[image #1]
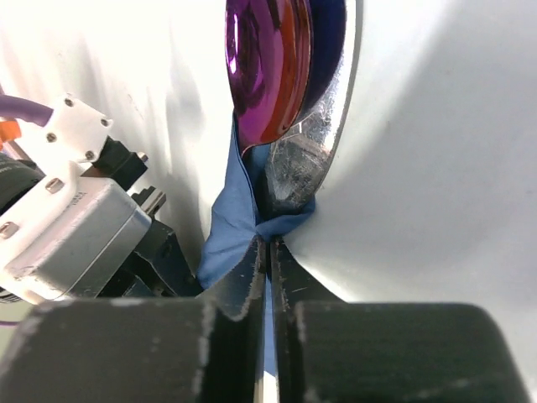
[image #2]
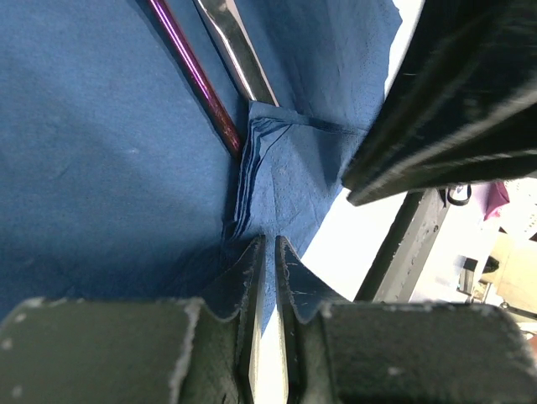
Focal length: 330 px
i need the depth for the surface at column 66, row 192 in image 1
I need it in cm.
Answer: I'd say 10.5 cm.
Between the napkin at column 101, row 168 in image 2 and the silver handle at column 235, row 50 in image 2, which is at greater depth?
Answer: The silver handle, I'd say.
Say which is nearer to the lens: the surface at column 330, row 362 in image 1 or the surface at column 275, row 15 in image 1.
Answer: I'd say the surface at column 330, row 362 in image 1.
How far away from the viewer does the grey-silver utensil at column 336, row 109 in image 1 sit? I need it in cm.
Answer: The depth is 9.6 cm.
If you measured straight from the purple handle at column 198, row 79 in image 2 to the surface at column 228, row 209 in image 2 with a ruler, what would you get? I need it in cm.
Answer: 5.0 cm
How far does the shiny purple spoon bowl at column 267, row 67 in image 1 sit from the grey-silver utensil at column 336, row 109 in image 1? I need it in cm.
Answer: They're about 2.4 cm apart.
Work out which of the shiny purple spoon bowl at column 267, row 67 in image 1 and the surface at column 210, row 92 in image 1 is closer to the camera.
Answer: It looks like the shiny purple spoon bowl at column 267, row 67 in image 1 is nearer.
